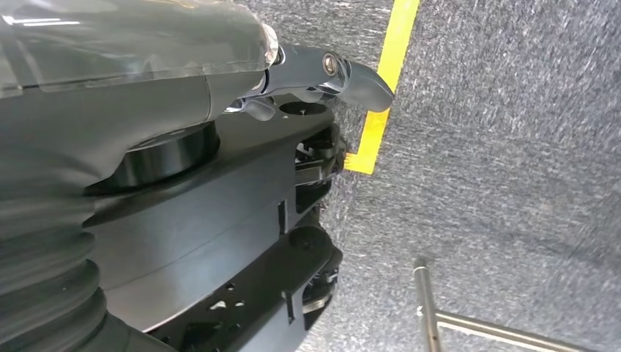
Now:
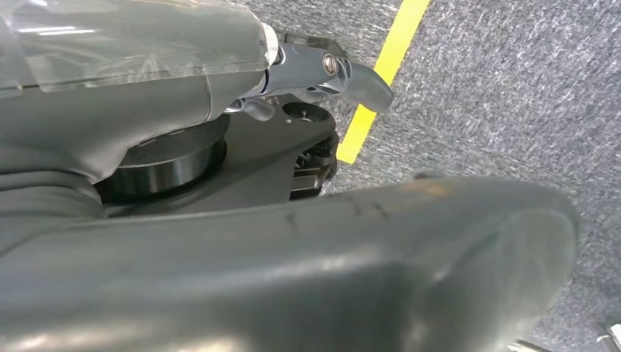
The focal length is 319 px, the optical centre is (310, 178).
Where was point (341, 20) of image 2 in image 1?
[337, 31]
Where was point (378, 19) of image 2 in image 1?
[373, 23]
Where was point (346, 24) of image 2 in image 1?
[343, 34]
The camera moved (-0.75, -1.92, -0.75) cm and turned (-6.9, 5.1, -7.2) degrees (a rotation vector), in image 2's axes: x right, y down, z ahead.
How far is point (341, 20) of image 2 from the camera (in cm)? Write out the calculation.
Same point in image 1: (337, 31)
Lens distortion: small
Without the rotation = (337, 31) rotated by (6.9, -5.1, 7.2) degrees = (331, -14)
Disparity in y = -14 - 20 = -34 px
Pixels from centre = -14 - 178 = -192 px
Depth = (focal length * move down - pixels from centre * move ahead) / disparity = (319 * (-1.92) - (-192) * (-0.75)) / (-34) = (-612.48 - 144) / (-34) = -756.48 / (-34) = 22.2 cm
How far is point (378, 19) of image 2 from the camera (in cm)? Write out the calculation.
Same point in image 1: (373, 23)
Lens distortion: small
Without the rotation = (373, 23) rotated by (6.9, -5.1, 7.2) degrees = (369, -16)
Disparity in y = -16 - 19 = -35 px
Pixels from centre = -16 - 178 = -194 px
Depth = (focal length * move down - pixels from centre * move ahead) / disparity = (319 * (-1.92) - (-194) * (-0.75)) / (-35) = (-612.48 - 145.5) / (-35) = -757.98 / (-35) = 21.7 cm
